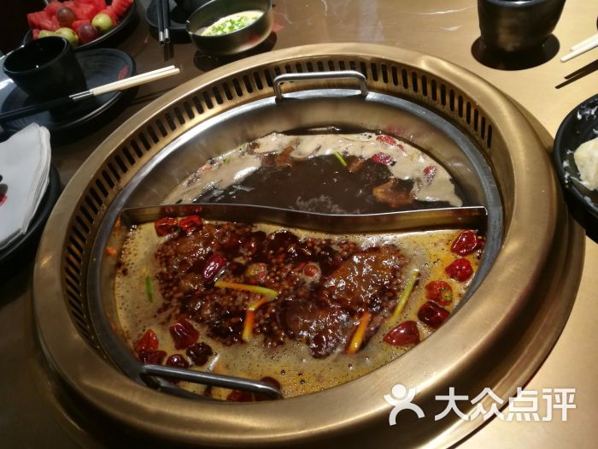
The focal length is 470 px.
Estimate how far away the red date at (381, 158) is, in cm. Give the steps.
Opposite edges: (372, 155), (394, 162)
Physical span ~ 2.5 cm
Span in the image = sqrt((394 - 372)**2 + (162 - 155)**2) = 23 px
Distance = focal length * physical span / span in the image = 470 * 2.5 / 23 = 51.1 cm
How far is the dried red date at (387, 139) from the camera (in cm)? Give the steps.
Opposite edges: (376, 136), (396, 142)
Physical span ~ 2.4 cm
Span in the image = sqrt((396 - 376)**2 + (142 - 136)**2) = 21 px
Distance = focal length * physical span / span in the image = 470 * 2.4 / 21 = 53.7 cm
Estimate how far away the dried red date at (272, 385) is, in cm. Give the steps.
Opposite edges: (271, 376), (271, 399)
Physical span ~ 1.7 cm
Span in the image = 399 - 376 = 23 px
Distance = focal length * physical span / span in the image = 470 * 1.7 / 23 = 34.7 cm
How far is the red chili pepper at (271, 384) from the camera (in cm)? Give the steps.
Opposite edges: (271, 376), (271, 399)
Physical span ~ 1.7 cm
Span in the image = 399 - 376 = 23 px
Distance = focal length * physical span / span in the image = 470 * 1.7 / 23 = 34.7 cm
